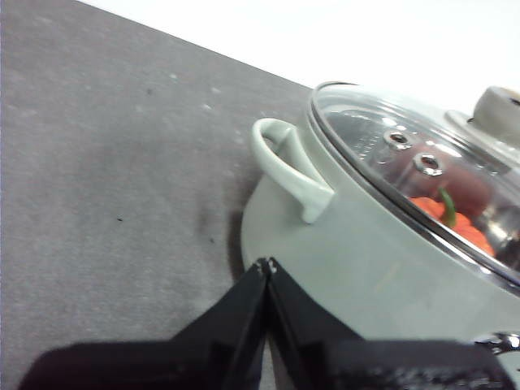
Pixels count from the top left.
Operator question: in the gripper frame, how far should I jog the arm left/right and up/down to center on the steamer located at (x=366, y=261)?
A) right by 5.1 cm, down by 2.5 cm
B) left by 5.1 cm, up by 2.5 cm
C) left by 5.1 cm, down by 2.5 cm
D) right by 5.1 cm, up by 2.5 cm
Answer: A)
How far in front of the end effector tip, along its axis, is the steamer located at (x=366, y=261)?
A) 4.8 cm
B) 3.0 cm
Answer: A)
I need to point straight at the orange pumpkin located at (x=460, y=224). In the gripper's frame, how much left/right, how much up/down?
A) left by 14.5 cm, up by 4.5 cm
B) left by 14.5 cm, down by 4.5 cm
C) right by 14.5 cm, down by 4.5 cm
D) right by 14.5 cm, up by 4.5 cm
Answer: C)
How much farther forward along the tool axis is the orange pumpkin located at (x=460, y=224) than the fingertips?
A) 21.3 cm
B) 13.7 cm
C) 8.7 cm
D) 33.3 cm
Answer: B)
